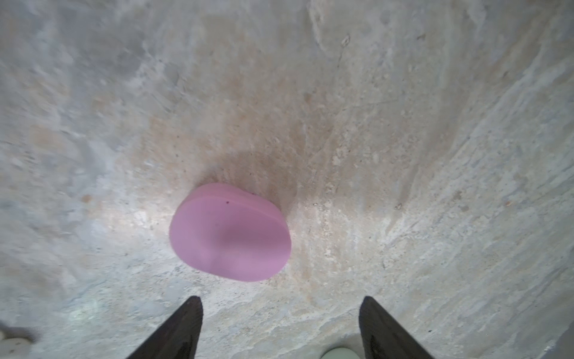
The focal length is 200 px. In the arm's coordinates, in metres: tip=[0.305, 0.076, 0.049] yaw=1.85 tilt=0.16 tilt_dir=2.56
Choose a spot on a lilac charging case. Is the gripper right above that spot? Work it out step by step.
Lilac charging case: at (229, 232)
Spot straight below the gripper: (270, 282)
Error right in the picture: about -0.019 m
Error up in the picture: about 0.031 m
Picture right, in the arm's axes = (cos(yaw), sin(yaw)) = (cos(1.85), sin(1.85)) = (-0.276, 0.961)
Picture up, in the arm's axes = (-sin(yaw), cos(yaw)) = (-0.961, -0.276)
Move = error right * picture right + error up * picture up = -0.019 * (-0.276, 0.961) + 0.031 * (-0.961, -0.276) = (-0.025, -0.027) m
Goal = tip + move = (0.305, 0.076) + (-0.025, -0.027) = (0.280, 0.049) m
Distance to move = sqrt((-0.025)^2 + (-0.027)^2) = 0.037 m
Lined up (within 0.02 m)? 0.037 >= 0.02, so no
